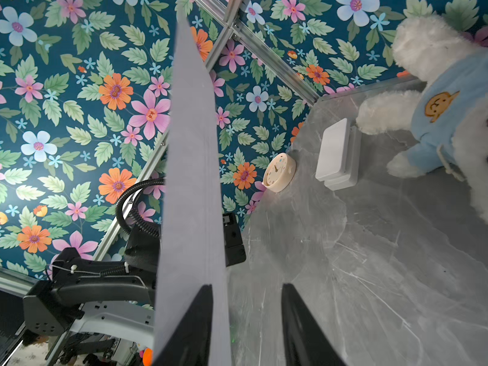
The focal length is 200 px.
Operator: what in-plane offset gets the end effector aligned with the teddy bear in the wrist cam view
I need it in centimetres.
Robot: 23.7 cm to the right and 4.3 cm up.
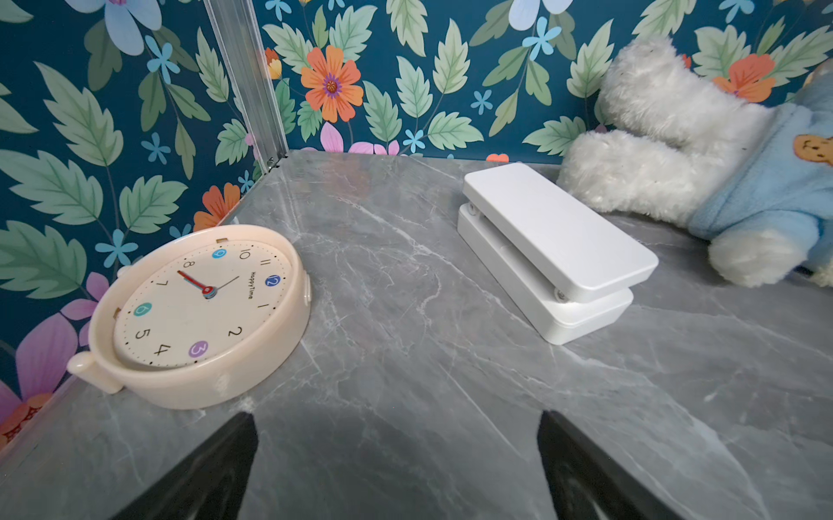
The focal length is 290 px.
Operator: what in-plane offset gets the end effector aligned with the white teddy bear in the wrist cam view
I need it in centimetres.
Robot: 26.6 cm to the right and 4.6 cm up.
